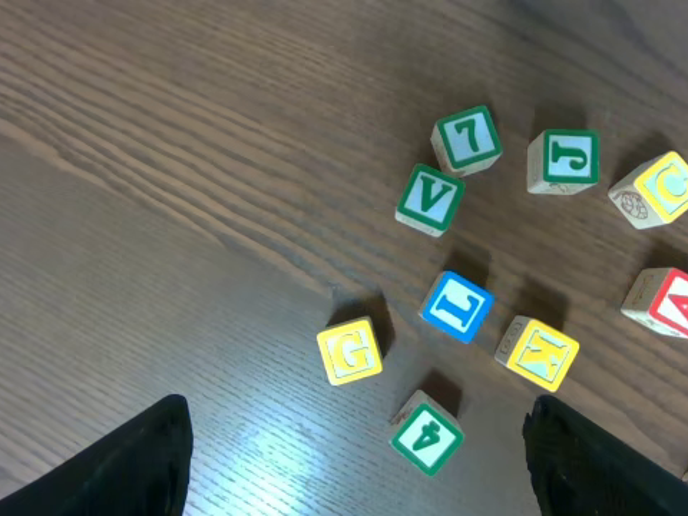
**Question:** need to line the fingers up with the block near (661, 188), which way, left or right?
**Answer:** right

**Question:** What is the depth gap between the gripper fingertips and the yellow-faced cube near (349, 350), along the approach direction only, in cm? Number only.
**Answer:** 13.7

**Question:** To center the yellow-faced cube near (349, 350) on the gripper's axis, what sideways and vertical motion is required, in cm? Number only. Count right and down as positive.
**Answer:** -0.2, 8.5

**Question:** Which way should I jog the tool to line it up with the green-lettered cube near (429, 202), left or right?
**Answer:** right

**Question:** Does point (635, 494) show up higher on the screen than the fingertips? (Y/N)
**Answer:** N.

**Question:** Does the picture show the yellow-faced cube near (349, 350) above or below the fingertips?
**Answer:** Above.

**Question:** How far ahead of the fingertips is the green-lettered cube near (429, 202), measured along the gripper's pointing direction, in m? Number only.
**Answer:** 0.174

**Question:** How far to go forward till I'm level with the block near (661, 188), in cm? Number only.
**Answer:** 17.1

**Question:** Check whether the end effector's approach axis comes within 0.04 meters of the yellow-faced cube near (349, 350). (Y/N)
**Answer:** N.

